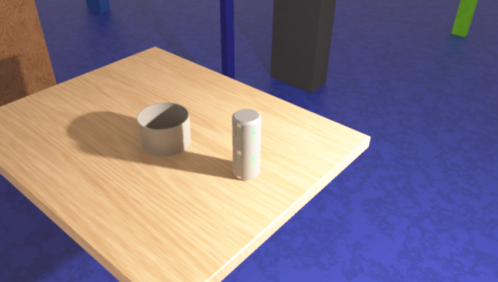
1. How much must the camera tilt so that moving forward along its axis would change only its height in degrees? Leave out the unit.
55
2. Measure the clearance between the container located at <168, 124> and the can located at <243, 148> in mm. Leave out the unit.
121
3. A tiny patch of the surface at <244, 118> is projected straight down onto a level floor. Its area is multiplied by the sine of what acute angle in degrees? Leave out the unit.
89
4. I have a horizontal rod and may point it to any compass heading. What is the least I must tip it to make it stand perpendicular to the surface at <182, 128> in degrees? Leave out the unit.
0
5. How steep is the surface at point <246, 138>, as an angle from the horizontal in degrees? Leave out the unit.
90
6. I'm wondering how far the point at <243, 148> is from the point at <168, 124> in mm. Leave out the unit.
255
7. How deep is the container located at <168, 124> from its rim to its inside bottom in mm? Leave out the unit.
63
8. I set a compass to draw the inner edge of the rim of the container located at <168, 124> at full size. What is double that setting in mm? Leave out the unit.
103
